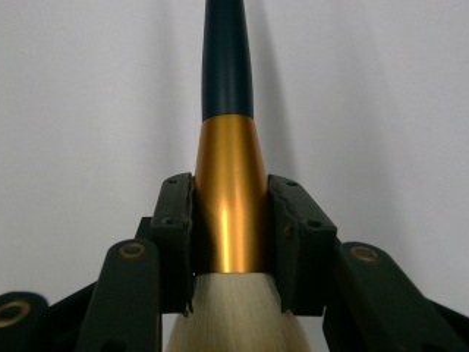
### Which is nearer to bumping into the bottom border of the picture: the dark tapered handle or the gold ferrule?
the gold ferrule

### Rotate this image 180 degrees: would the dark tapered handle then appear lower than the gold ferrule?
yes

